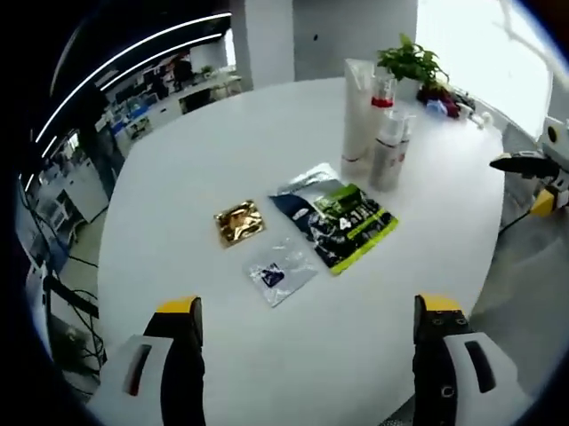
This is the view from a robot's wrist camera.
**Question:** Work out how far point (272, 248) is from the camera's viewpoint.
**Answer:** 8.7 inches.

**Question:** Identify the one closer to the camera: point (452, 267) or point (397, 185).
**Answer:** Point (452, 267).

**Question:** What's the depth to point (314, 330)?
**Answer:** 6.3 inches.

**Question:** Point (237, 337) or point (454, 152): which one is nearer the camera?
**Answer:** Point (237, 337).

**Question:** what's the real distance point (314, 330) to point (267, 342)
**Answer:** 1.9 inches.

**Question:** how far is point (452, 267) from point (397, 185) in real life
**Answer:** 6.3 inches.

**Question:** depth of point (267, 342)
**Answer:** 6.0 inches.

